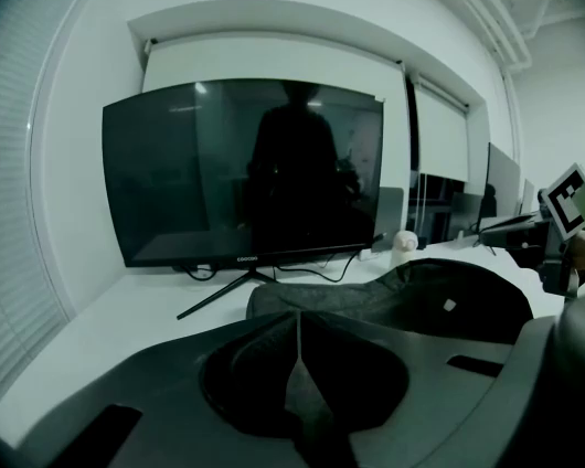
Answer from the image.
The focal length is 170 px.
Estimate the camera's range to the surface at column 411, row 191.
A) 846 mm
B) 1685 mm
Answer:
A)
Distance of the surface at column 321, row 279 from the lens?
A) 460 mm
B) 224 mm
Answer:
A)
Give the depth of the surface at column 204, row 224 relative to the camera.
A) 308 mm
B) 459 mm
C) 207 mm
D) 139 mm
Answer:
A)
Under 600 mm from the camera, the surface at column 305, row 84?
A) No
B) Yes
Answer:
B)
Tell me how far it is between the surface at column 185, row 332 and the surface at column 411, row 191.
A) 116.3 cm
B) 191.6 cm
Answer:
A)
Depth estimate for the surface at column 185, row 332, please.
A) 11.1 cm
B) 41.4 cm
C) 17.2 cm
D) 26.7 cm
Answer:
D)
